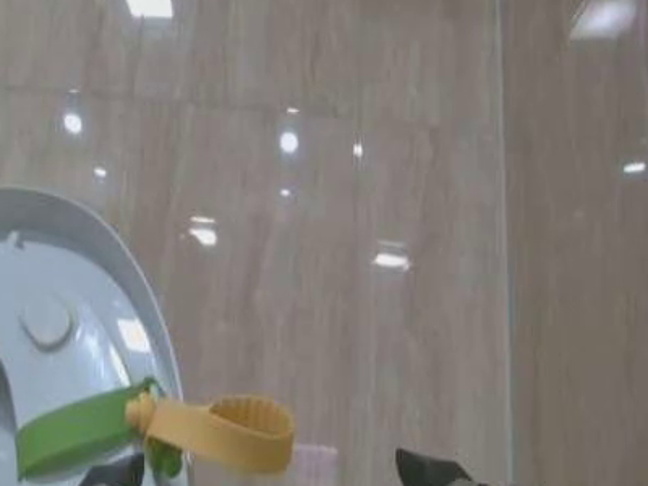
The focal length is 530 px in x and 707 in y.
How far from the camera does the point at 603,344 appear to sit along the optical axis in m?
0.469

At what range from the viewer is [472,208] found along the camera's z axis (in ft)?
2.306

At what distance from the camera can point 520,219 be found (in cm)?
66.1

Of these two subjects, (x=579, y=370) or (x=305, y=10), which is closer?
(x=579, y=370)

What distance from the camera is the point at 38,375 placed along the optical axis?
306mm

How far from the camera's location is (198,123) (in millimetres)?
703

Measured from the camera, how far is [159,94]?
707mm

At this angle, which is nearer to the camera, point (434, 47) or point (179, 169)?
point (179, 169)

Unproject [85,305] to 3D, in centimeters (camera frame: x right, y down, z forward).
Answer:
(-16.5, 3.1, 34.0)

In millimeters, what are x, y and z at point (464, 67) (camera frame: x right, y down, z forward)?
(185, -177, 757)

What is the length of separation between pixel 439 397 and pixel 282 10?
44.6 cm

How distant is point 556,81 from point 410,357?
0.897 feet

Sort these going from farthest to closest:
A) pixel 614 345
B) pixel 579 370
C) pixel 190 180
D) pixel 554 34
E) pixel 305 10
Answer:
pixel 305 10
pixel 190 180
pixel 554 34
pixel 579 370
pixel 614 345

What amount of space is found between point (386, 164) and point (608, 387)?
34.3 cm

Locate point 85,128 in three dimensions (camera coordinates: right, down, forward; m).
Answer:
(-0.327, -0.118, 0.686)

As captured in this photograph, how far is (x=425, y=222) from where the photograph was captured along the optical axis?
69.4 centimetres

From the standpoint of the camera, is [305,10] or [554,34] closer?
[554,34]

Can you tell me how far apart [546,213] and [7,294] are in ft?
1.723

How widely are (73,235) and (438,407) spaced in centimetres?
42.9

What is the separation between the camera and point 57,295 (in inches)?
13.40

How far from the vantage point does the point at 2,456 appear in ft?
1.062

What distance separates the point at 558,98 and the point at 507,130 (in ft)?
0.421

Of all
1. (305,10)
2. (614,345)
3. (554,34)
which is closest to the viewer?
(614,345)
